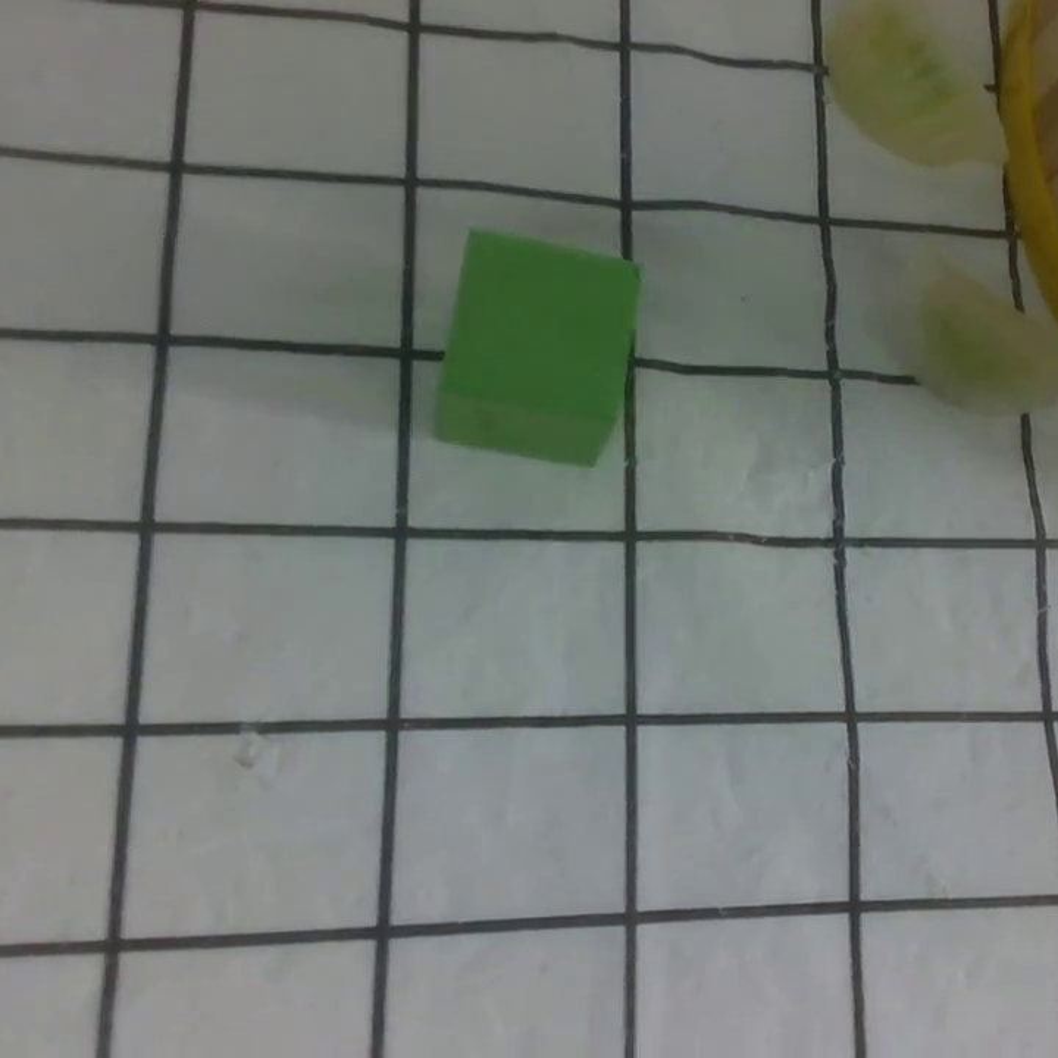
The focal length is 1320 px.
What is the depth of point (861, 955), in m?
0.278
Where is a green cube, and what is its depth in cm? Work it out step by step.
Position in the image: (541, 347)
Edge pixels: (518, 456), (561, 245)
Size in the image = sqrt((561 - 518)^2 + (456 - 245)^2) = 215 px
True size ≈ 4.4 cm
Distance from the camera = focal length * true size / size in the image = 1320 * 4.4 / 215 = 27.0 cm
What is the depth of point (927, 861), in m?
0.286
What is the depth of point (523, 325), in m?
0.256
